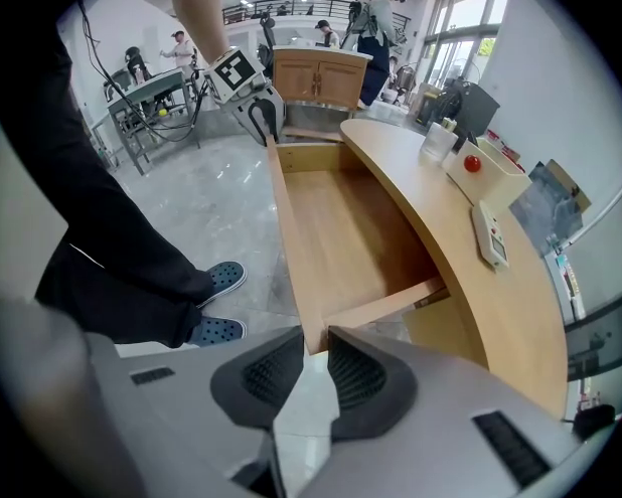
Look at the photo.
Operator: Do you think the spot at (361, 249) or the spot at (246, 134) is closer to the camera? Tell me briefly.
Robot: Closer: the spot at (361, 249)
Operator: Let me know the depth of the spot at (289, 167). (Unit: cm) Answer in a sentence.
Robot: The camera is 31.4 centimetres from the spot at (289, 167).
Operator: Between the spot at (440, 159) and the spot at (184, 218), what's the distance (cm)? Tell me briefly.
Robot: approx 110.1 centimetres
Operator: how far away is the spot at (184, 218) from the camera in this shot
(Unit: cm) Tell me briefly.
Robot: Approximately 70.8 centimetres.
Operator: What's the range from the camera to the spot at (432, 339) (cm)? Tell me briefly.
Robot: Approximately 14.7 centimetres.
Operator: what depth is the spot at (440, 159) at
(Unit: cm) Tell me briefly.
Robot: Maybe 26.0 centimetres.
